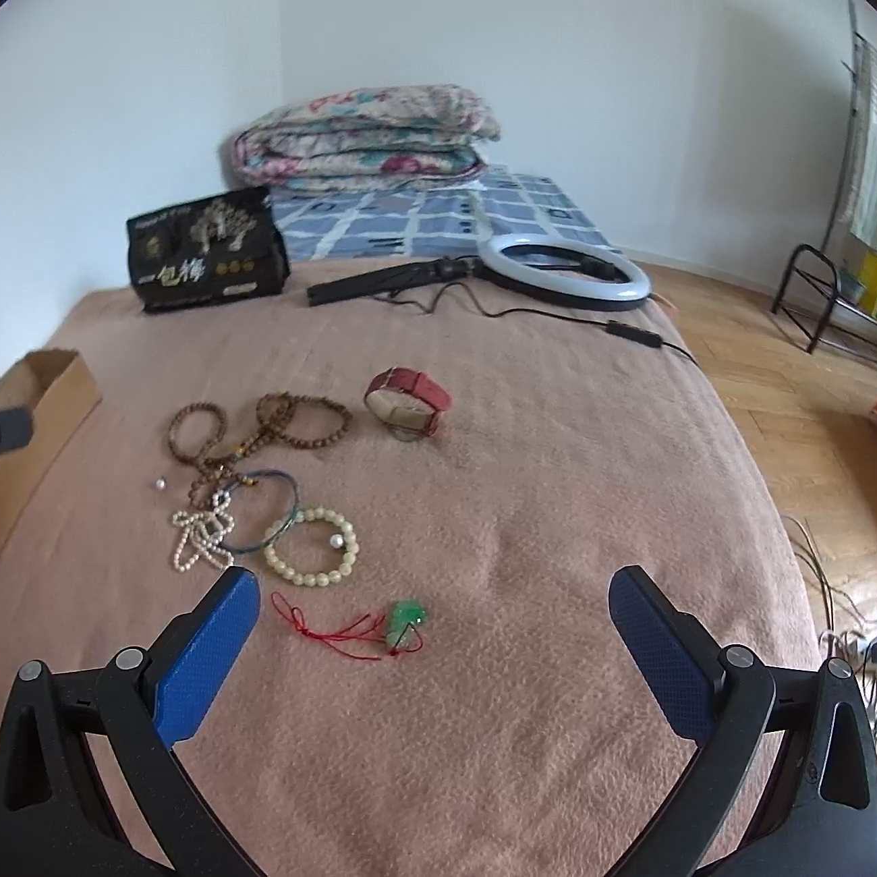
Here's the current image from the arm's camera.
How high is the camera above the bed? Around 22.4 centimeters.
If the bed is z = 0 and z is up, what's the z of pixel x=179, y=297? Around 2.5 centimeters.
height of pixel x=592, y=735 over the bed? Around 0.0 centimeters.
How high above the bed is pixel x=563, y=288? Around 2.8 centimeters.
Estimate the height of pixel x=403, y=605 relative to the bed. Around 0.0 centimeters.
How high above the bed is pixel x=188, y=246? Around 9.2 centimeters.
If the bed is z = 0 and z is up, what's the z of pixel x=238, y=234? Around 9.4 centimeters.
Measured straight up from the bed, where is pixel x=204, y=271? Around 5.3 centimeters.
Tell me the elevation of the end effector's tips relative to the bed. Around 10.5 centimeters.
